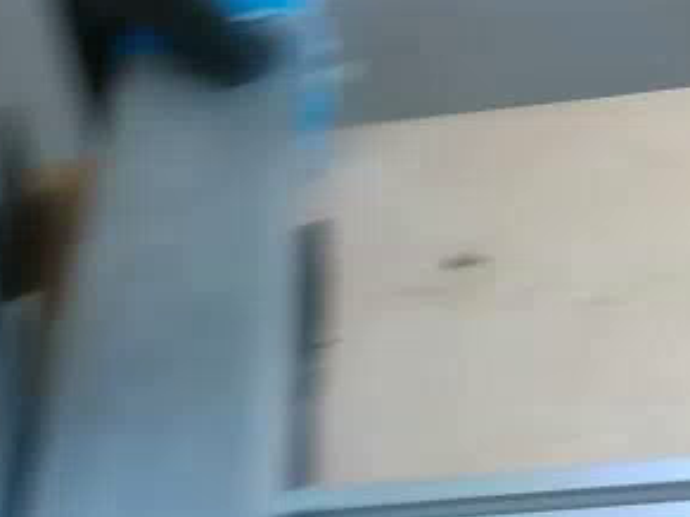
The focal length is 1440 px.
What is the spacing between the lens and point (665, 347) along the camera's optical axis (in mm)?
576

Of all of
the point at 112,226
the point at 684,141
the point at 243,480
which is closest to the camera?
the point at 243,480

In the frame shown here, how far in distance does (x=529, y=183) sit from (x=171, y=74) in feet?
0.54

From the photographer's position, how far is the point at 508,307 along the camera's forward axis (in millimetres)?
603

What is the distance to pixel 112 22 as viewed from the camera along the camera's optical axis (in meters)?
0.66

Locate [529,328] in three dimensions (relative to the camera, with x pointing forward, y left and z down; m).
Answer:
(0.593, -0.074, 0.028)

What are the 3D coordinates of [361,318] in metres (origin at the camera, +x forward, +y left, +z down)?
(0.609, -0.007, 0.025)

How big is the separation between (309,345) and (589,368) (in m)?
0.11

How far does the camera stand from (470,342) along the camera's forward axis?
592 millimetres

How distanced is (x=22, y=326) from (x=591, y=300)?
22.9 cm

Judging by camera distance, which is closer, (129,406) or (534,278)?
(129,406)

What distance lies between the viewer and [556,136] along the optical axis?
26.64 inches

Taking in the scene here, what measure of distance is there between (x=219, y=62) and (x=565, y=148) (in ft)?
0.54

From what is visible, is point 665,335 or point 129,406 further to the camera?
point 665,335

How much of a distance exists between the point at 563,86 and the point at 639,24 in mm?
80

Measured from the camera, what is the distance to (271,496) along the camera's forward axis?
0.45 meters

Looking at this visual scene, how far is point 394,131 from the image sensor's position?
2.283 ft

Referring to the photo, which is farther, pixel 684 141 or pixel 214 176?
pixel 684 141

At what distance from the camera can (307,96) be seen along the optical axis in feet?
2.07

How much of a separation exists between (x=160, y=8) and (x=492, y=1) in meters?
0.59

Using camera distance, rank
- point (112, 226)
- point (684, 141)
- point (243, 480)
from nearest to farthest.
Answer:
point (243, 480) → point (112, 226) → point (684, 141)

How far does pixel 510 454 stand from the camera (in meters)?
0.55

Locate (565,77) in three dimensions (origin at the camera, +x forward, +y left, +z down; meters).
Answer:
(1.230, -0.180, -0.148)
